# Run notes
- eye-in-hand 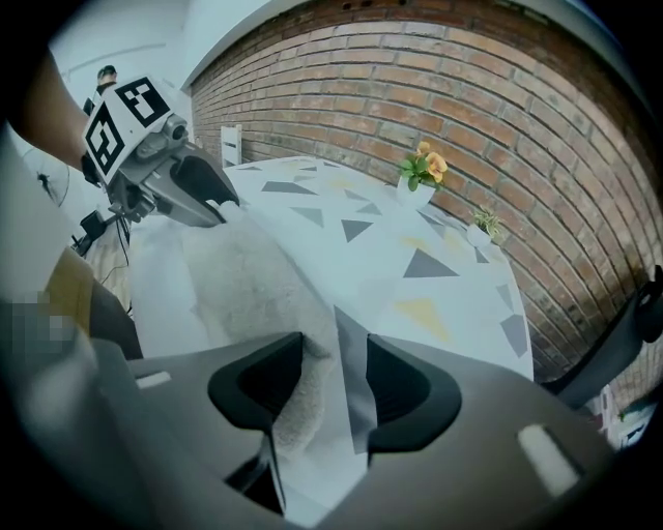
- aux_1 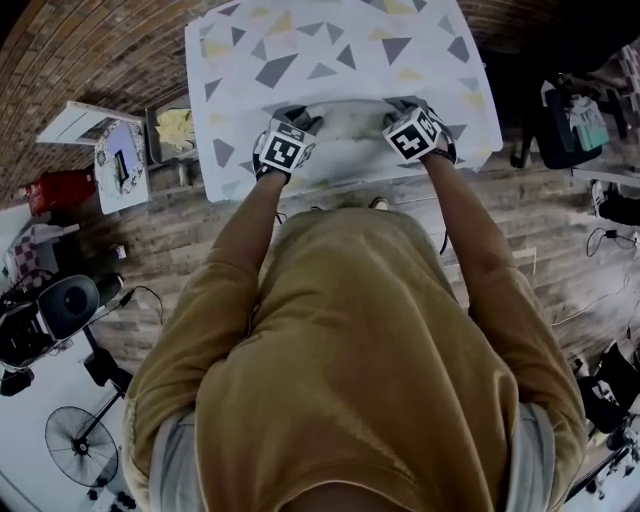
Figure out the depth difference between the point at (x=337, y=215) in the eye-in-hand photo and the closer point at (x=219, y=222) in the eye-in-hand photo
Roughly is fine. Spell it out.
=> ten centimetres
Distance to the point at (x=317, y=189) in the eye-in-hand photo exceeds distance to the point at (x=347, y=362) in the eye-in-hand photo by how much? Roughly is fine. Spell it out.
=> twenty-two centimetres
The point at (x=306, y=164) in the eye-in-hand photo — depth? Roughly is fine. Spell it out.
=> forty-eight centimetres
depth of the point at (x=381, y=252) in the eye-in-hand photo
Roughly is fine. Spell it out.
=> twenty-one centimetres
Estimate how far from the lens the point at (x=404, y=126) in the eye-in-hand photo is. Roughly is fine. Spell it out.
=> thirty-four centimetres
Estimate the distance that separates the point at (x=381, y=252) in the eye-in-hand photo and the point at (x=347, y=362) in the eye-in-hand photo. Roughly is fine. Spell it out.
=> fifteen centimetres
